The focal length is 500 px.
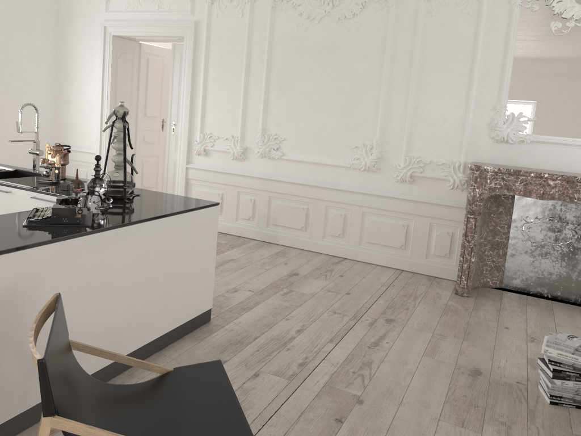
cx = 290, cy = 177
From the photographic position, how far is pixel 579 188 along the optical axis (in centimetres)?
423

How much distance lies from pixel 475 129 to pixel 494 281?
154 cm

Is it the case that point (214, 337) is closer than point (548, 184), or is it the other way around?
point (214, 337)

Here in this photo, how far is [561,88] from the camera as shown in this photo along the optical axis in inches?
183

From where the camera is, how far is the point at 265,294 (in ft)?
14.1

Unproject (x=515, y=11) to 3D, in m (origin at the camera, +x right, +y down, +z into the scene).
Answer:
(2.12, -1.56, 4.72)

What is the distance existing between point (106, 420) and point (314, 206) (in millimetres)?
4074

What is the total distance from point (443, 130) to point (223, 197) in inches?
109

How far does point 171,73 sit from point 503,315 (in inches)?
207

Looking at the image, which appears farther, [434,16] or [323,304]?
[434,16]

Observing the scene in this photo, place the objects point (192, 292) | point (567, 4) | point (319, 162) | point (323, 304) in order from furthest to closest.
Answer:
point (319, 162)
point (567, 4)
point (323, 304)
point (192, 292)

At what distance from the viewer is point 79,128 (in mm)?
7248

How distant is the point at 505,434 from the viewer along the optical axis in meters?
2.61

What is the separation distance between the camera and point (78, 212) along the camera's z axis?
2.56m

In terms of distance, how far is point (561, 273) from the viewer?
485cm

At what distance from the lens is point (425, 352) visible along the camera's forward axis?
3.47m

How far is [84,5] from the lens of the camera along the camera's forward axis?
7023mm

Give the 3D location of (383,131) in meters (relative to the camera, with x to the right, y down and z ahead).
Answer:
(0.99, -0.49, 5.36)

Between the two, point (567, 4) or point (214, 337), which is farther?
point (567, 4)

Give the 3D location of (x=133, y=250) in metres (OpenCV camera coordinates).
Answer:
(-0.88, 0.41, 2.82)

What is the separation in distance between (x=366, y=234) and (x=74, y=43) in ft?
16.2

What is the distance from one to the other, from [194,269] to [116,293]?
0.73m

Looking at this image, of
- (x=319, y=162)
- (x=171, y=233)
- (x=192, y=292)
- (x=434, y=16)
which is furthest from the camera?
(x=319, y=162)
